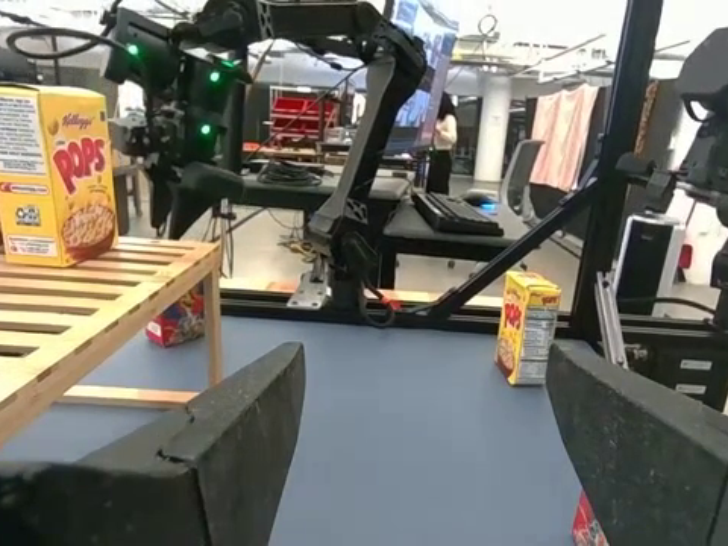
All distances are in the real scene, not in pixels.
Pixel 514,473 and pixel 404,38: distance? 53.0 cm
How far is pixel 376,123 from where the picture was taken? 67.1 cm
From this vantage point, how far off is pixel 84,361? 25.0 cm
